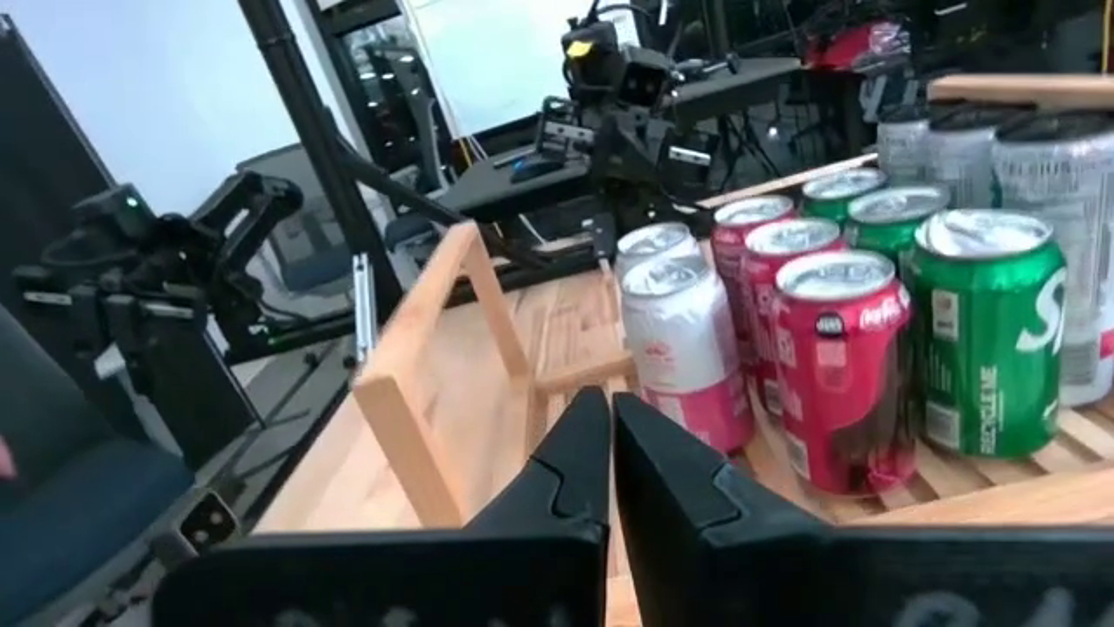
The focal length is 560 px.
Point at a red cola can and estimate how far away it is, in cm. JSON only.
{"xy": [841, 319], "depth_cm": 25.8}
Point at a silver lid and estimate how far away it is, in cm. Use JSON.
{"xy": [968, 234], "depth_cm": 26.9}
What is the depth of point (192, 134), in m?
2.77
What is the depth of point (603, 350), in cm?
55.4
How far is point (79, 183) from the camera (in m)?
2.03
